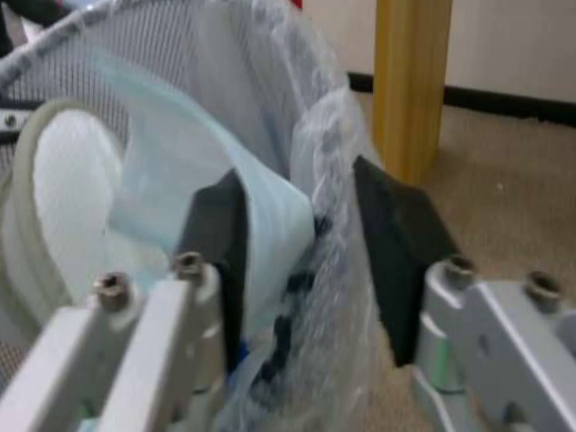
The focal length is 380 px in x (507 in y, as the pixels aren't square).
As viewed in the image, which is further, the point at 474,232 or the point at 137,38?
the point at 474,232

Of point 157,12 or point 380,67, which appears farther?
point 380,67

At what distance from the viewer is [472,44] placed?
1.123m

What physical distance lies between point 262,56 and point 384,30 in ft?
1.467

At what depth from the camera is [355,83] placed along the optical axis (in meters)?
1.349

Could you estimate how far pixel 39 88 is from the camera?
199 millimetres

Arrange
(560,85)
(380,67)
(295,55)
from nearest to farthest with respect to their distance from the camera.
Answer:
(295,55) < (380,67) < (560,85)

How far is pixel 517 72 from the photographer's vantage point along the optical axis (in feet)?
3.555

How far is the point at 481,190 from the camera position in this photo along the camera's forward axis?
0.854m

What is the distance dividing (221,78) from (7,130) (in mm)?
111

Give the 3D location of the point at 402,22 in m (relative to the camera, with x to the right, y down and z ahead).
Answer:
(0.177, -0.225, 0.582)

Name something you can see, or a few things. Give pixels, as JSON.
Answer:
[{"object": "blue face mask", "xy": [274, 221]}]

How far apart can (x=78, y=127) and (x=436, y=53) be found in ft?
2.425

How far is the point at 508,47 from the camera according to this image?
1.075m

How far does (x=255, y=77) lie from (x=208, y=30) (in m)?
0.032

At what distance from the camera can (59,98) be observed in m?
0.198

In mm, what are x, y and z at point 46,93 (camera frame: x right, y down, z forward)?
(-132, -50, 200)

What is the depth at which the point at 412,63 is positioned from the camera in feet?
2.138
